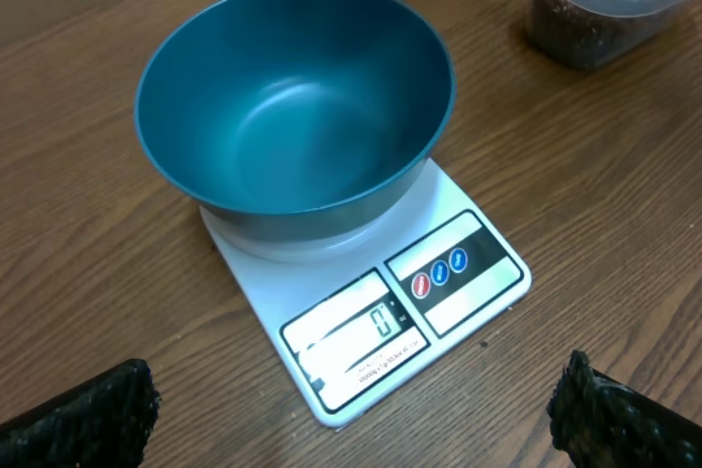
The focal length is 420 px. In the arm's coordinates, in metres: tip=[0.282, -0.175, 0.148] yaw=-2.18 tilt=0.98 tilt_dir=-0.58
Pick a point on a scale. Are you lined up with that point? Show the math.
Scale: pixel (368, 298)
Where the gripper would land if lowered vertically: (372, 440)
Offset right in the image ≈ -0.002 m
Offset up in the image ≈ 0.074 m
Image right, in the arm's axes = (cos(yaw), sin(yaw)) = (cos(-2.18), sin(-2.18)) = (-0.572, -0.820)
Image up, in the arm's axes = (-sin(yaw), cos(yaw)) = (0.820, -0.572)
Move = offset right × image right + offset up × image up = -0.002 × (-0.572, -0.820) + 0.074 × (0.820, -0.572) = (0.062, -0.041) m
New position = tip + move = (0.282, -0.175) + (0.062, -0.041) = (0.344, -0.216) m
Distance to move = √(0.062² + (-0.041)²) = 0.074 m
Lined up (within 0.02 m)? 0.074 ≥ 0.02, so no
